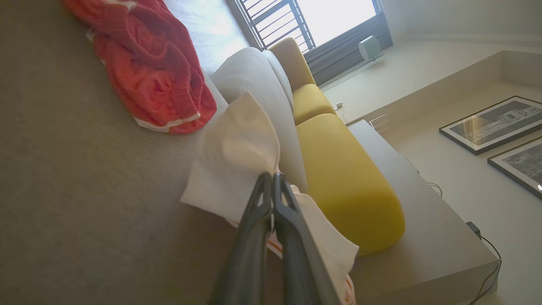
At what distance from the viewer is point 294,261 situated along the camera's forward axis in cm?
6.2

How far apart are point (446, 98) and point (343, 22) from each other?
215.5cm

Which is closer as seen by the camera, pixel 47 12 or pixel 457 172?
pixel 47 12

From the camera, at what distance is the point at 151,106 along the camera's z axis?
177mm

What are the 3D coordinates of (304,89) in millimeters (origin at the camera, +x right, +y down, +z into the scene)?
(419, -683, 2496)

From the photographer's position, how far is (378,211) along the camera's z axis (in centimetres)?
80.0

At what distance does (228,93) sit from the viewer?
65.9 centimetres

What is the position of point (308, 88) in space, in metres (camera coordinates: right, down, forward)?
(0.466, -0.680, 2.448)

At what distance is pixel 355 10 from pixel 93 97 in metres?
4.003

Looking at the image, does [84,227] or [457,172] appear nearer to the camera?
[84,227]

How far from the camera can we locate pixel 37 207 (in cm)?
10.6

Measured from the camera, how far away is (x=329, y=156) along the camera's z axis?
1.141 meters

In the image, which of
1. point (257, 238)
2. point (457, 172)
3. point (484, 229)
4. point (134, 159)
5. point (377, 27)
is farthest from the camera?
point (377, 27)

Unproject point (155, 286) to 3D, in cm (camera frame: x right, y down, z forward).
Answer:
(-8.0, 9.9, 14.3)

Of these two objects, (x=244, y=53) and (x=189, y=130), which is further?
(x=244, y=53)

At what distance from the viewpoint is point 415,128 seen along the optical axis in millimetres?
1855

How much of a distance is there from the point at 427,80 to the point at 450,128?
556 mm

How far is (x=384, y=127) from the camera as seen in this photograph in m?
2.018

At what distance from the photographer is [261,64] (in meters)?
1.174

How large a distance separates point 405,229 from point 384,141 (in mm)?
834

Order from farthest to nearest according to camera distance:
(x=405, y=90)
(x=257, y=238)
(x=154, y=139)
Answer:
(x=405, y=90) → (x=154, y=139) → (x=257, y=238)

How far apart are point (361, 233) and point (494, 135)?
1372 mm

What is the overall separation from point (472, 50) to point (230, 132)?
290.5cm
